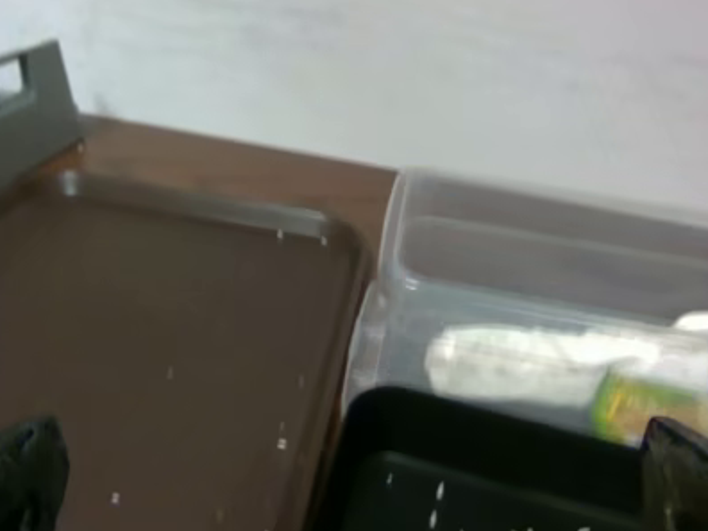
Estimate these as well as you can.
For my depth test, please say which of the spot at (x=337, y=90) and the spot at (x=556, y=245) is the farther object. spot at (x=337, y=90)
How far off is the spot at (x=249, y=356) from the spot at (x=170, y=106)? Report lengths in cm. 38.3
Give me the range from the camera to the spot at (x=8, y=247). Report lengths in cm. 41.2
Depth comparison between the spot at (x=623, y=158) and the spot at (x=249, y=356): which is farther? spot at (x=623, y=158)
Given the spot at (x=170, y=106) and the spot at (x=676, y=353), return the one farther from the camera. spot at (x=170, y=106)
